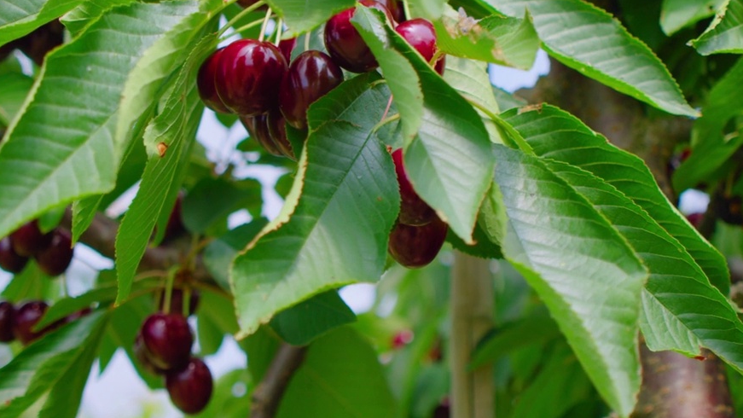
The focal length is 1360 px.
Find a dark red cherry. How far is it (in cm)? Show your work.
Location: (307, 85)
Endpoints: (286, 119), (325, 55)
Span in the image = √((325 − 286)² + (119 − 55)²) = 75 px
Real span ≈ 2.5 cm
Depth = focal length × real span / span in the image = 1360 × 2.5 / 75 = 45.3 cm
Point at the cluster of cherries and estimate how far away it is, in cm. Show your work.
Location: (175, 354)
Endpoints: (160, 296), (194, 413)
Span in the image = √((194 − 160)² + (413 − 296)²) = 122 px
Real span ≈ 6.1 cm
Depth = focal length × real span / span in the image = 1360 × 6.1 / 122 = 68.0 cm
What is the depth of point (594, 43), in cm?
51.3
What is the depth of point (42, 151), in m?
0.384
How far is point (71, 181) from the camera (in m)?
0.381
